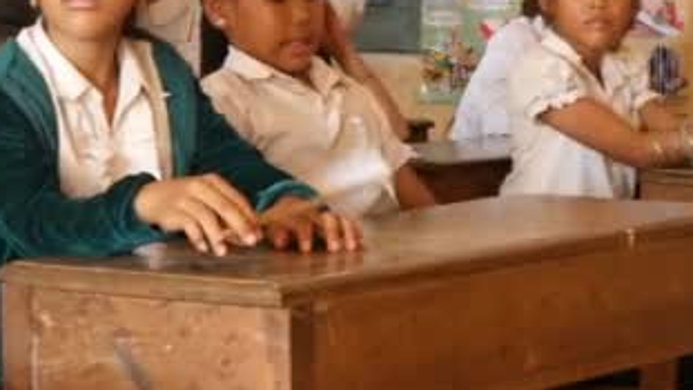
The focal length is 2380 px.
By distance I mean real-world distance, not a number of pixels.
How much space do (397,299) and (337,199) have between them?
0.85m

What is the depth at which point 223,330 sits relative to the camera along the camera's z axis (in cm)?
237

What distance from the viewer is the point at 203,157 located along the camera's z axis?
2.89m

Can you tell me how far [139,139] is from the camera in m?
2.82

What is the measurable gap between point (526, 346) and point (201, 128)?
1.62ft

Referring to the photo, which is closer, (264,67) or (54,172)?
(54,172)

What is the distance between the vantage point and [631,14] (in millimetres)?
4014

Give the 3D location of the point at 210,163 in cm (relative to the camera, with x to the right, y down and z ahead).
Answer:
(-17, -4, 289)

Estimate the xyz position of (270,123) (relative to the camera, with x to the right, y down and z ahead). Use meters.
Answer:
(-0.10, -0.10, 3.29)

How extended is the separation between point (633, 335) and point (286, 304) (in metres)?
0.71

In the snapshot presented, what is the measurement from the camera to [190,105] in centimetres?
288

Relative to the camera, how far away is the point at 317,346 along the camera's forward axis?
2368 millimetres

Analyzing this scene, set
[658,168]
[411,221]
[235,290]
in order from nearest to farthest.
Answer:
[235,290] → [411,221] → [658,168]

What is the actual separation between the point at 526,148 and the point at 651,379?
43 centimetres

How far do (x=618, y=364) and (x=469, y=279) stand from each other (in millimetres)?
358

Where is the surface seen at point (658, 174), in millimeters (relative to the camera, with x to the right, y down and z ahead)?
(495, -32, 3788)

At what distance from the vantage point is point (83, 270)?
2442 millimetres

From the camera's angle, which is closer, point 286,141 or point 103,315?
point 103,315

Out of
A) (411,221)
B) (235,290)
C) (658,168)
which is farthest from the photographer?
(658,168)

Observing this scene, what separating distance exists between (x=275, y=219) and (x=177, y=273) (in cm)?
27

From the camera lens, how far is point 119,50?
2841 mm

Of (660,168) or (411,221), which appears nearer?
(411,221)

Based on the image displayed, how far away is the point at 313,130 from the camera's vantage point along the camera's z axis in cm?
331
